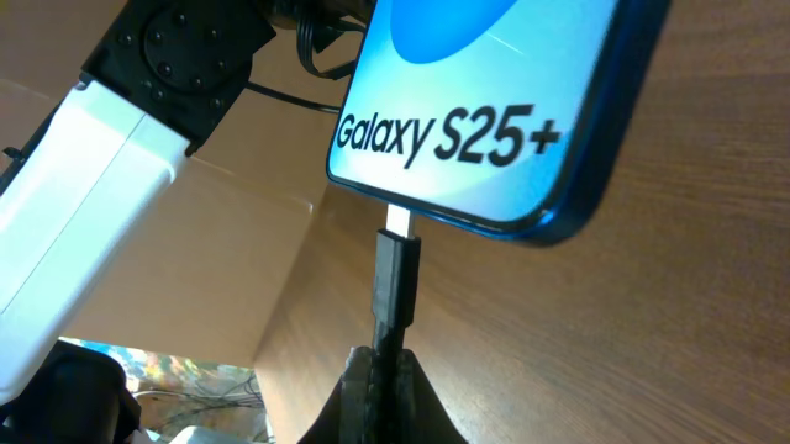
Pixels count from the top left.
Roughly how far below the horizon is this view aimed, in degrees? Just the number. 31
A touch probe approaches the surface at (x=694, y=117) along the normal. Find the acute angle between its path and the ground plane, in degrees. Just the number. 90
